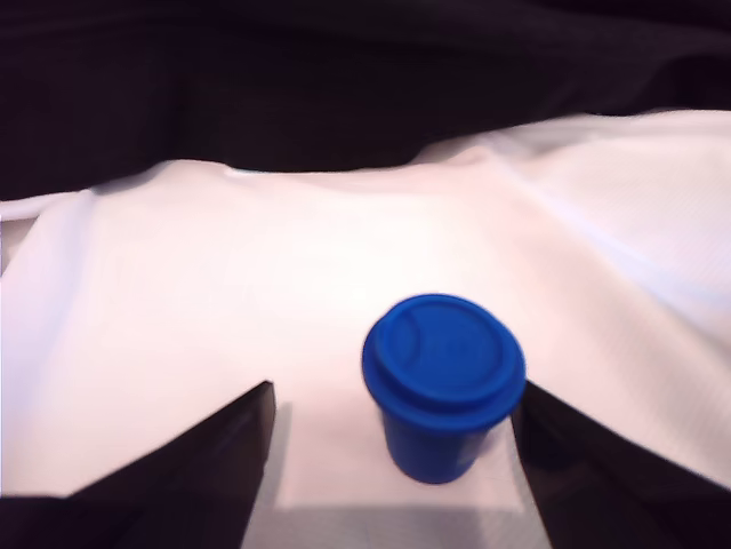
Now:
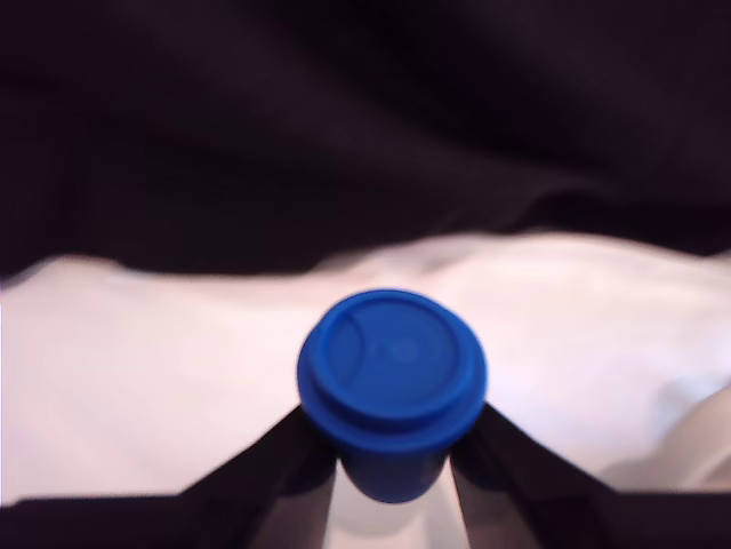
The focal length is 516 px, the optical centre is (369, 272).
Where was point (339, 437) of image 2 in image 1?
on the gripper
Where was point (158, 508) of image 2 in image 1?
on the gripper
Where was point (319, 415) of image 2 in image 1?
on the gripper
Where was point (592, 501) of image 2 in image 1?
on the gripper
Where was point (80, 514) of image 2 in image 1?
on the gripper
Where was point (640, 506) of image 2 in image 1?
on the gripper
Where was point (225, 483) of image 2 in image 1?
on the gripper
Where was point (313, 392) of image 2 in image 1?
on the gripper
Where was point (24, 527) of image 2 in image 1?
on the gripper
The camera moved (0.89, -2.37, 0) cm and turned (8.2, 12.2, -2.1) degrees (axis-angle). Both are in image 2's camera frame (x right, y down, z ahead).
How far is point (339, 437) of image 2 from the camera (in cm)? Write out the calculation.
In image 1: it moves with the camera, so can't triangulate
Depth ≈ 7.6 cm
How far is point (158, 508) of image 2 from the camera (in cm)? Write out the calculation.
In image 1: it moves with the camera, so can't triangulate
Depth ≈ 5.8 cm
